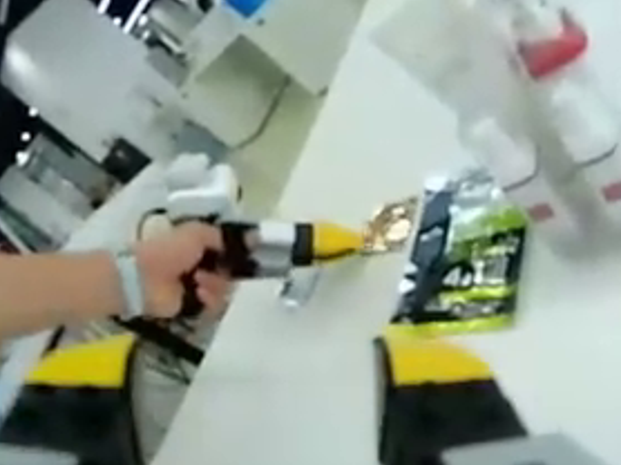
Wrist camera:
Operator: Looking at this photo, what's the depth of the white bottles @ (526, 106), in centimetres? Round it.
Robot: 22 centimetres.
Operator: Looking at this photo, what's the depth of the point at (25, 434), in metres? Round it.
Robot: 0.07 metres.
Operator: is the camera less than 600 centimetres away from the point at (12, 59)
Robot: Yes.
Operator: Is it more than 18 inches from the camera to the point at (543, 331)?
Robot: No.
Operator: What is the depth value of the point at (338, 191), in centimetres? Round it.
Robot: 59 centimetres.
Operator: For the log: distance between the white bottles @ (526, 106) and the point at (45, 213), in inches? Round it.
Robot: 211 inches.
